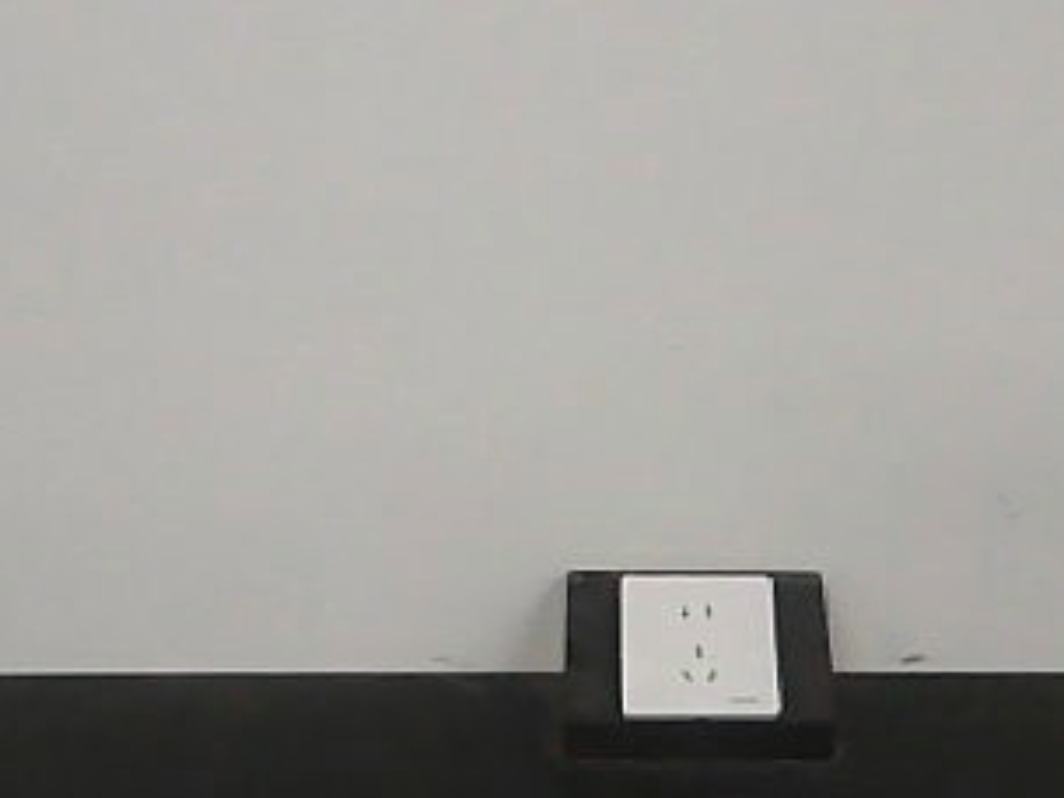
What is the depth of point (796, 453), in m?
0.952
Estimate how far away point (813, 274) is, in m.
0.907
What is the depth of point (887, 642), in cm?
100.0
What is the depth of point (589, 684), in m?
0.940
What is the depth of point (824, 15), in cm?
85.4
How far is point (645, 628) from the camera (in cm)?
94.2
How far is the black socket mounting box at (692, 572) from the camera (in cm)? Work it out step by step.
Physical size ≈ 14.5 cm
Opposite edges: (565, 575), (820, 568)
Size in pixels = √((820 − 565)² + (575 − 568)²) = 255 px
Focal length ≈ 1720 px
Distance from the camera = focal length × physical size ÷ size in pixels = 1720 × 14.5 ÷ 255 = 97.8 cm
